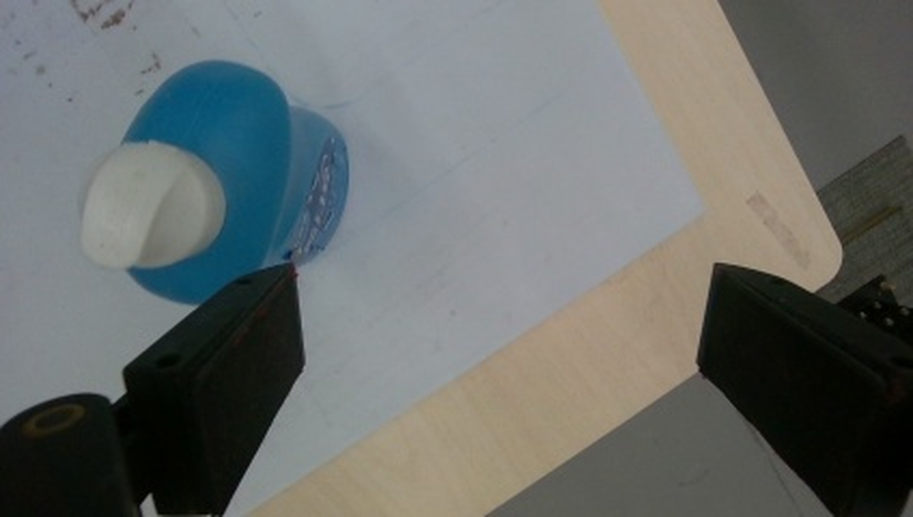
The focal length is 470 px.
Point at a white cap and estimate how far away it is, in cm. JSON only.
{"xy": [153, 212], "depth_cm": 11.6}
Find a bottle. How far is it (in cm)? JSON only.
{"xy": [216, 192], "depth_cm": 13.4}
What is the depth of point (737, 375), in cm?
8.6
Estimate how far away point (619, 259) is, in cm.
33.5
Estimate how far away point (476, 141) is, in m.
0.315
